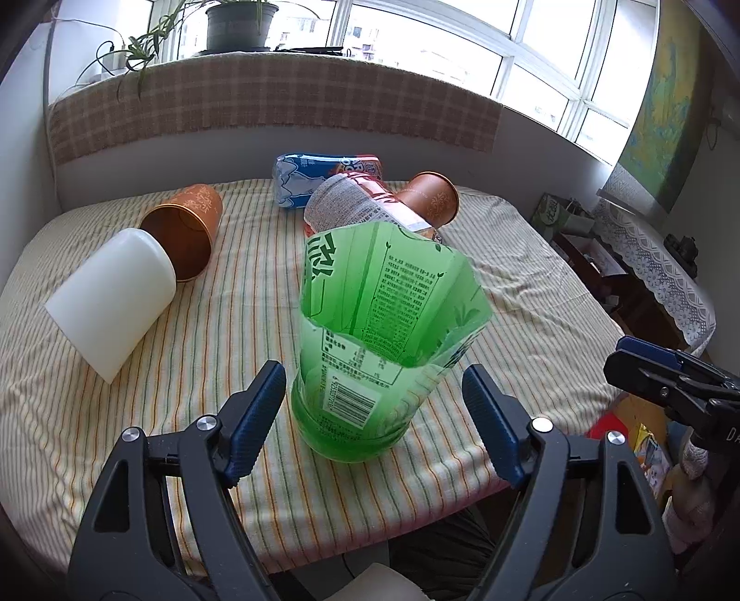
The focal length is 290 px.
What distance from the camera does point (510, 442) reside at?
0.067 meters

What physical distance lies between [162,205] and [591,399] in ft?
1.340

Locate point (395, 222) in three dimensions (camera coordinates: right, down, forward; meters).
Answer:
(0.017, -0.048, 0.189)

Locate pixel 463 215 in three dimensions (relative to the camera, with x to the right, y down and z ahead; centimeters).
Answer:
(13.4, -11.3, 39.0)

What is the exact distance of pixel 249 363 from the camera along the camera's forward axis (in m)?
0.174

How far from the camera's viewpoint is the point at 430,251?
102 millimetres

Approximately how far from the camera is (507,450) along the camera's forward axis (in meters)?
0.067

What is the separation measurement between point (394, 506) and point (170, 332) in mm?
191

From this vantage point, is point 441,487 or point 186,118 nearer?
point 441,487

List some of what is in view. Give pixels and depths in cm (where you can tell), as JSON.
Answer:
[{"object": "green cut-bottle cup", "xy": [370, 352], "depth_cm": 6.5}, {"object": "blue cut-bottle cup", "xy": [319, 178]}, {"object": "copper cup", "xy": [185, 227], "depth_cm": 24.6}, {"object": "white cup", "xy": [111, 301]}]

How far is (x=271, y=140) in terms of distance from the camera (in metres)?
0.409

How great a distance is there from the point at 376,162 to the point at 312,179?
0.278 ft

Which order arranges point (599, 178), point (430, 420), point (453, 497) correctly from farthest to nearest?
point (599, 178)
point (430, 420)
point (453, 497)

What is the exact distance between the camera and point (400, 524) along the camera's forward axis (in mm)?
120

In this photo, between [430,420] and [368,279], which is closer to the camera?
[368,279]

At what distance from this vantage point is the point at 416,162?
1.727ft

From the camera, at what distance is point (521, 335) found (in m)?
0.246

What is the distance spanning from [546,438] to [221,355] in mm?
188
